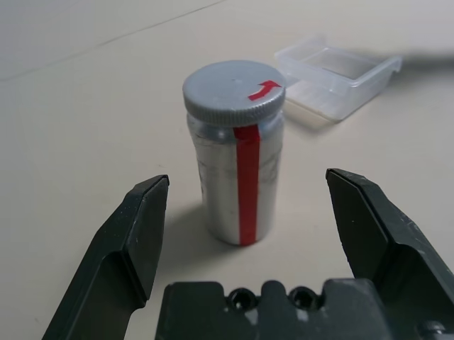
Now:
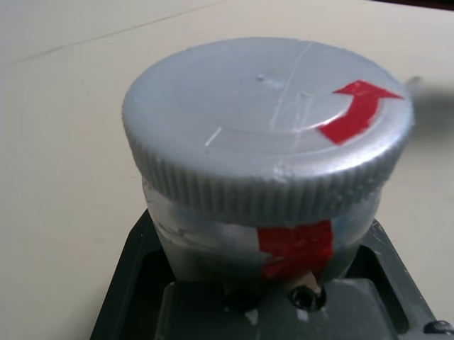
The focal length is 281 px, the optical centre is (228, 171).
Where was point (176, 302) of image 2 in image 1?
on the gripper
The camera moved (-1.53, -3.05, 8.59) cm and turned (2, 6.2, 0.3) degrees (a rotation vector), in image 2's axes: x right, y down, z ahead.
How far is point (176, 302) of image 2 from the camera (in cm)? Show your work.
Match in image 1: it moves with the camera, so can't triangulate
Depth ≈ 6.0 cm
